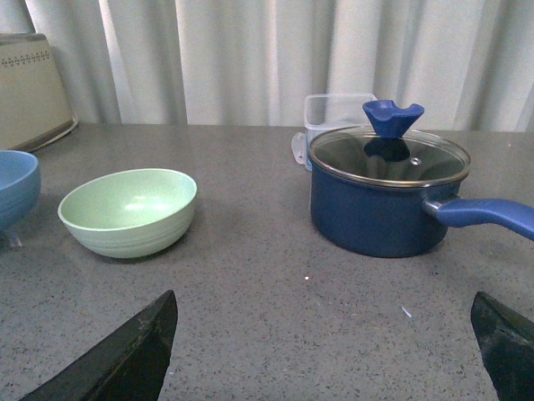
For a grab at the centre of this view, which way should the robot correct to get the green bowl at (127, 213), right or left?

left

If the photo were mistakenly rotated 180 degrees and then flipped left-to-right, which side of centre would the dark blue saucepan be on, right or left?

right

